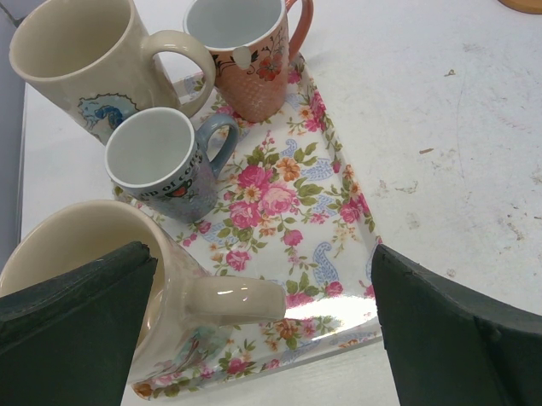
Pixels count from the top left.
**Suppose the picture is reflected across a vertical line. Would the light blue cup at (x=138, y=147) then sit to the right or left of the salmon-pink cup at (x=239, y=27)?**
right

**If the light blue cup at (x=138, y=147) tows the salmon-pink cup at (x=239, y=27) behind it, which way is the pair heading in the image, right or left?**
left

